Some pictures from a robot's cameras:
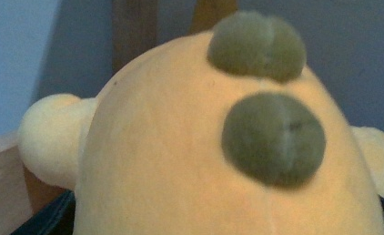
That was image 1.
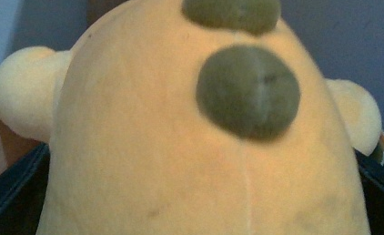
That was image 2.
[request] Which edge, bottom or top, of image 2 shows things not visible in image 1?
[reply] Bottom.
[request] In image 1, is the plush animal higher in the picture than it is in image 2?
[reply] No.
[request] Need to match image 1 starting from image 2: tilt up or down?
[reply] Up.
